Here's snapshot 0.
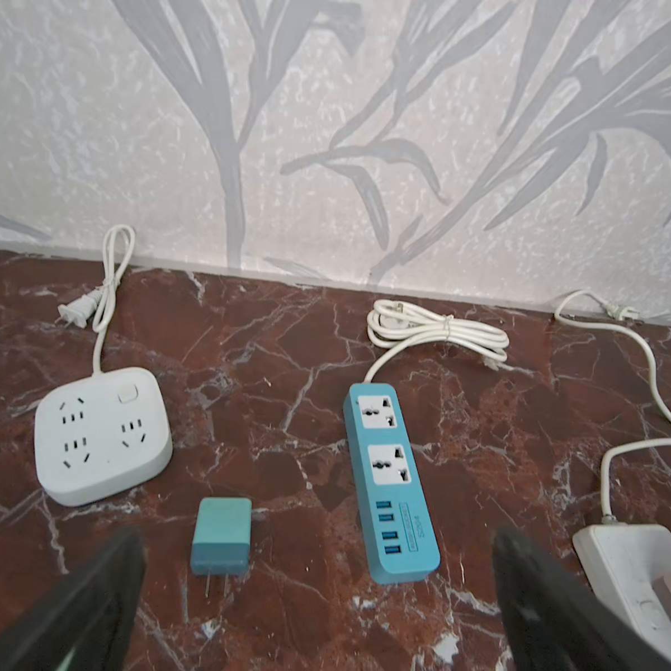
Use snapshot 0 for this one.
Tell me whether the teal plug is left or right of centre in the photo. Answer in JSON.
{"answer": "left"}
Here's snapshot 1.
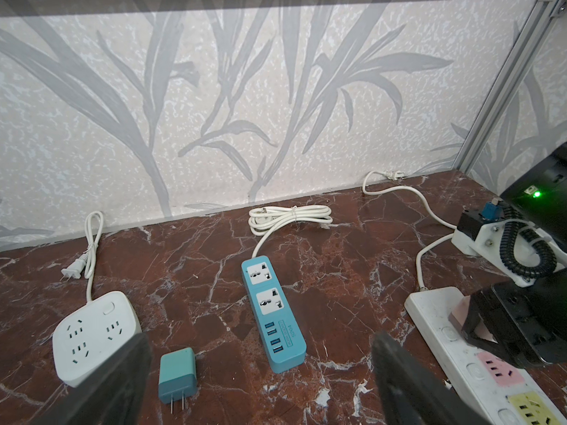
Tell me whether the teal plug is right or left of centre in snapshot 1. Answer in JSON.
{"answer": "left"}
